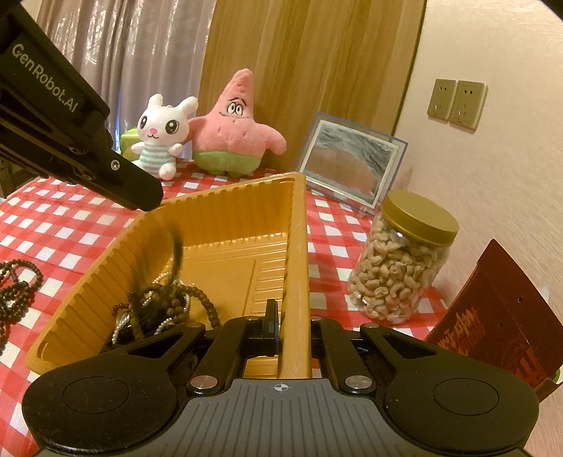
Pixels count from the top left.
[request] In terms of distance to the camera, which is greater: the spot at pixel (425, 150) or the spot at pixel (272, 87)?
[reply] The spot at pixel (272, 87)
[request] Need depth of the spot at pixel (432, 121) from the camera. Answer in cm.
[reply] 42.2 cm
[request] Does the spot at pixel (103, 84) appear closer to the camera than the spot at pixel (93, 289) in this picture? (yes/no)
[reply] No
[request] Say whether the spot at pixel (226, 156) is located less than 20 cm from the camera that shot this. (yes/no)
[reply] No
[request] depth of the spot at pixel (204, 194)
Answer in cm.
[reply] 27.0 cm
